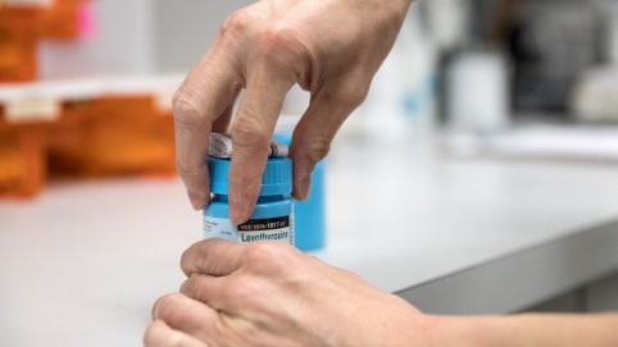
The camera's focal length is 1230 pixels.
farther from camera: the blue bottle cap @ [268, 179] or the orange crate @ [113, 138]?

The orange crate.

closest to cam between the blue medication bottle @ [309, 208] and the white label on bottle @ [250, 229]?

The white label on bottle.

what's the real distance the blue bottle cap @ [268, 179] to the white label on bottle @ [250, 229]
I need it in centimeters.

2.9 cm.

